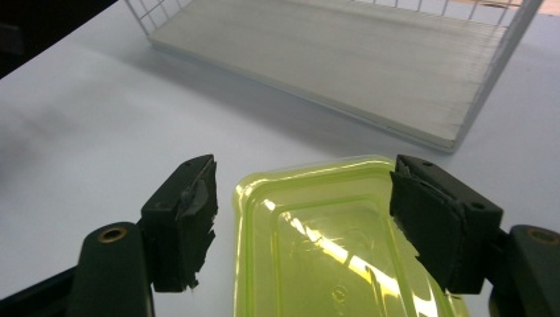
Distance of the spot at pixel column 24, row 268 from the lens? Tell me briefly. About 24.5 cm.
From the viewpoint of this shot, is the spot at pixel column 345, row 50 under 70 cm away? Yep
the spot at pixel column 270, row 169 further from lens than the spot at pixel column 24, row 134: Nope
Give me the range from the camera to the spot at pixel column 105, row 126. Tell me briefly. Roughly 32.7 cm.
